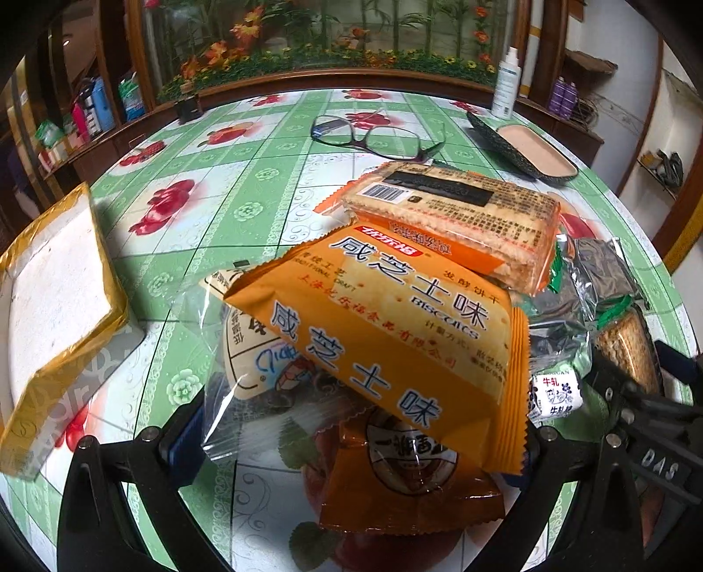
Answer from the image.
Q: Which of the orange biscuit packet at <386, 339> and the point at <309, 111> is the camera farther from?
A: point at <309, 111>
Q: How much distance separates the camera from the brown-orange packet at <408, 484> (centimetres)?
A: 7.7
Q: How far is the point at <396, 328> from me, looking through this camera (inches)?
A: 3.0
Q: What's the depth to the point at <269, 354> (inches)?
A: 3.3
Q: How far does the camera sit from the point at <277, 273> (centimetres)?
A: 8.4
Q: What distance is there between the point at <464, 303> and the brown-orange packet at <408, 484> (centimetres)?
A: 6.6
